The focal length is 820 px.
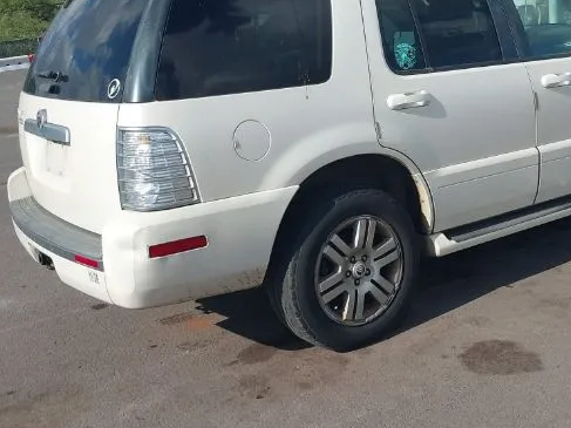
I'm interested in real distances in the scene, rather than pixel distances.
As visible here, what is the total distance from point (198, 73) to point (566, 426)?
2.09 metres

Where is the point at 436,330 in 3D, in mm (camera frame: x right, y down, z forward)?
(781, 598, 4211)

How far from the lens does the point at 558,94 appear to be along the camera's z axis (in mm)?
4549

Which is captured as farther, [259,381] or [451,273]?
[451,273]

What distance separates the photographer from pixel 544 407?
338 centimetres

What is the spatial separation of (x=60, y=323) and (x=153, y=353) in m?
0.76

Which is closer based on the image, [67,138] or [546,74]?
[67,138]

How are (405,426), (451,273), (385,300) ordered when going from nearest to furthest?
(405,426), (385,300), (451,273)

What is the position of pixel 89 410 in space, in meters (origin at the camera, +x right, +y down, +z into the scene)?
(-0.85, 0.85, 3.71)

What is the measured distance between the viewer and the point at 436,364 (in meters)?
3.84

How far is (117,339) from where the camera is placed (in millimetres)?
4423

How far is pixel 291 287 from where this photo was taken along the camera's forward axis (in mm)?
3790

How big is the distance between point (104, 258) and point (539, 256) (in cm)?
289

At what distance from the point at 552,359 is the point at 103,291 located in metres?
2.05

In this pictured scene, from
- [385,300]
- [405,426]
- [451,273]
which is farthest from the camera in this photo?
[451,273]

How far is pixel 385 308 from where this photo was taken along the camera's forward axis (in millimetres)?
4112

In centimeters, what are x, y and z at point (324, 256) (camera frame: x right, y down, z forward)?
(18, 20, 388)

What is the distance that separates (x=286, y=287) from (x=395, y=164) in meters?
0.86

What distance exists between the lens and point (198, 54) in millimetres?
3499

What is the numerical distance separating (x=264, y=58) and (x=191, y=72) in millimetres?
366

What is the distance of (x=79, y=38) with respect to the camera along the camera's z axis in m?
3.96

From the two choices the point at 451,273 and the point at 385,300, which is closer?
the point at 385,300

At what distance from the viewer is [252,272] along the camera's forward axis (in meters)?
3.70
